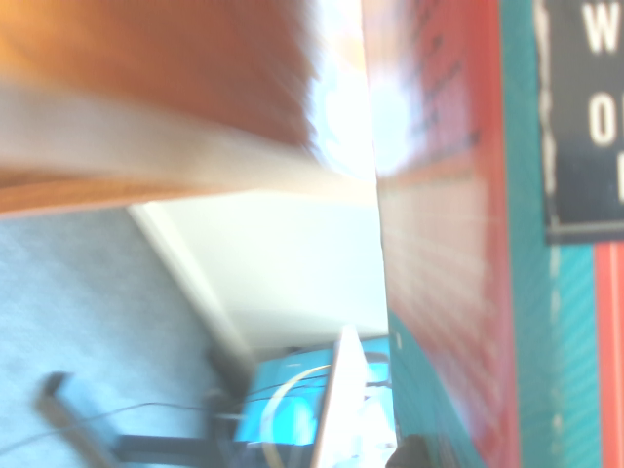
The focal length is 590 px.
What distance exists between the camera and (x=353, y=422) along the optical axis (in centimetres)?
126.5

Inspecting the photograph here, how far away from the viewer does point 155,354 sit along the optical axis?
1.885 meters

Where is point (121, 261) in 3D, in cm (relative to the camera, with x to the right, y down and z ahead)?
(-57.3, 10.0, 177.2)

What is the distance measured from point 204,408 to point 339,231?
2.722 ft

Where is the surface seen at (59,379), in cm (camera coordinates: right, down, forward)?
(-63.5, 38.0, 149.7)

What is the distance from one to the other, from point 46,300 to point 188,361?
0.688m

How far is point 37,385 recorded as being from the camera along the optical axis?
142.6cm

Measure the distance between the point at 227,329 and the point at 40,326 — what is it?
869mm

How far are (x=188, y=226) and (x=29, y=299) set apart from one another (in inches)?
23.61

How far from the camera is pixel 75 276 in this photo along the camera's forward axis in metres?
1.579

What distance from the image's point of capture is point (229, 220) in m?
1.882

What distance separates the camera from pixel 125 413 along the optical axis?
5.647 ft

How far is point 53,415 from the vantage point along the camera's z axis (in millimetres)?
1466

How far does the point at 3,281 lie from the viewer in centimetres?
135.0

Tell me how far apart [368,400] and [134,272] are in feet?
2.809

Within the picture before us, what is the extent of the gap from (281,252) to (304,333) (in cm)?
40.3

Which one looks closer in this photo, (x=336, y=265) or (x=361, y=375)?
(x=361, y=375)

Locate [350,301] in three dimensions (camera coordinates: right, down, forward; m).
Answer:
(0.127, 0.252, 2.029)

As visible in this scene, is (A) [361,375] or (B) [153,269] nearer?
(A) [361,375]

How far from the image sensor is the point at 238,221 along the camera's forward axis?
187.6 centimetres

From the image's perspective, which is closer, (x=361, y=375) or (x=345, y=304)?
(x=361, y=375)
